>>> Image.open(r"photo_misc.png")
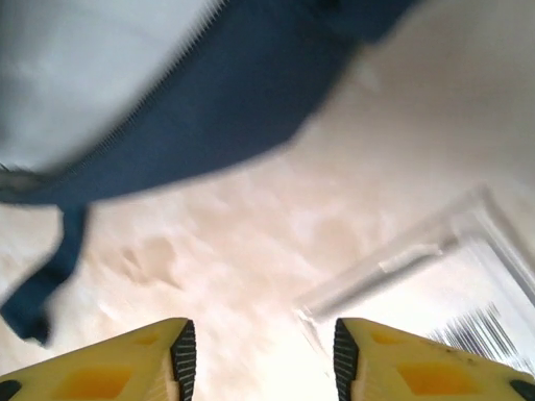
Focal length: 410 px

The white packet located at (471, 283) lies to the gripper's right.
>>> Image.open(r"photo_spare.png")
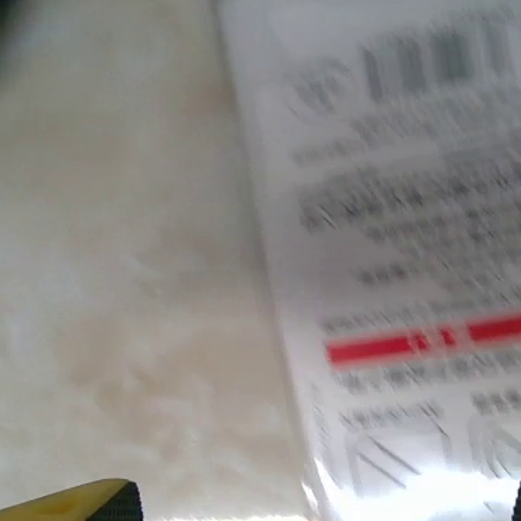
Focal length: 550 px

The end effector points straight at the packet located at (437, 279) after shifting 2.8 centimeters right and 1.7 centimeters up.
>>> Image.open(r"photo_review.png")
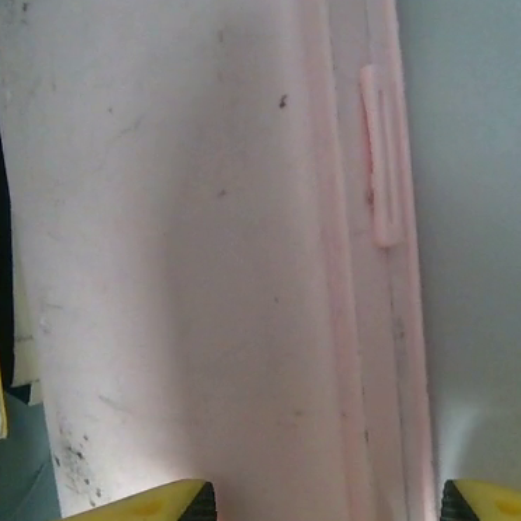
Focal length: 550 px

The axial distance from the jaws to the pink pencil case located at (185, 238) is 3.2 centimeters.
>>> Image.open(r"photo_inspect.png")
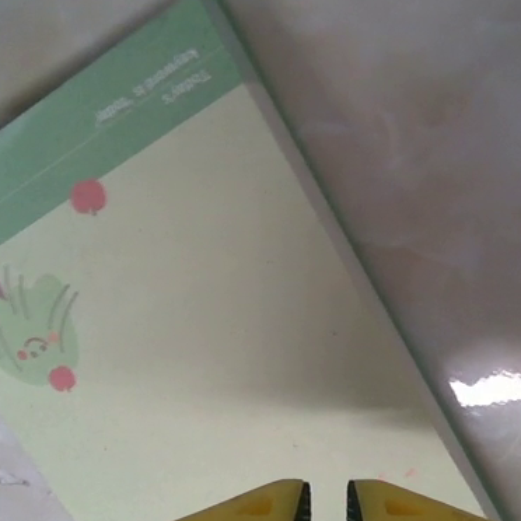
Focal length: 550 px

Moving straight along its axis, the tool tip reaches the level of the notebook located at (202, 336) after 3.2 centimeters.
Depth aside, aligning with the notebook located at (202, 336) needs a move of 2.6 centimeters left and 1.5 centimeters up.
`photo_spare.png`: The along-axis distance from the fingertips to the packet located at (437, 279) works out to 5.8 centimeters.
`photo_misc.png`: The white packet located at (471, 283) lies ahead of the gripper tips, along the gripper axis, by 4.2 centimeters.
